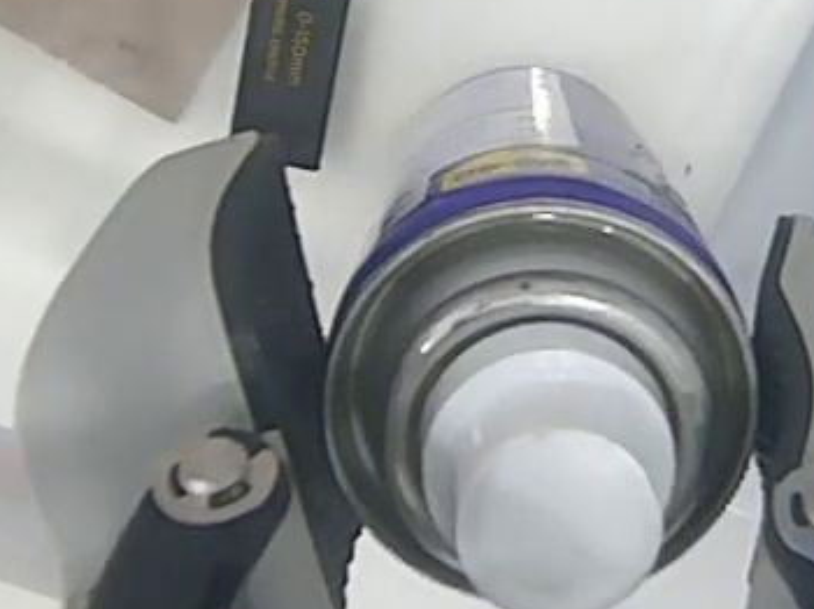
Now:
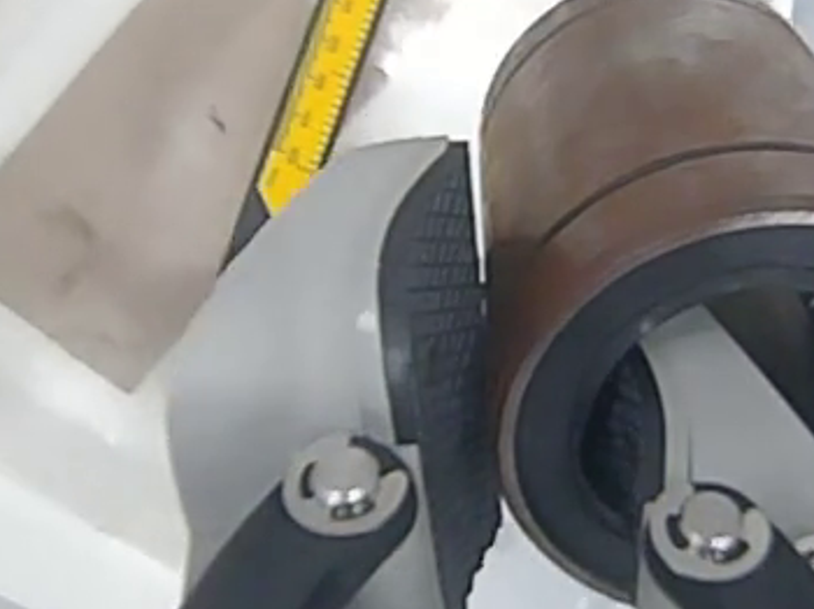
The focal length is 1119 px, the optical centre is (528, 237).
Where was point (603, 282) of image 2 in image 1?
moved
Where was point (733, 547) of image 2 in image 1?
on the gripper
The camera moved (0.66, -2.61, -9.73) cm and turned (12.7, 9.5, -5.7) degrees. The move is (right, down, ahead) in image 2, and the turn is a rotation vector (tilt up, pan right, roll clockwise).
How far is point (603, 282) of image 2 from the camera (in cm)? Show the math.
Same point in image 1: it moved, so can't triangulate
Depth ≈ 11.2 cm
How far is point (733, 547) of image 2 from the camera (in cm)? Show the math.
Same point in image 1: it moves with the camera, so can't triangulate
Depth ≈ 9.2 cm
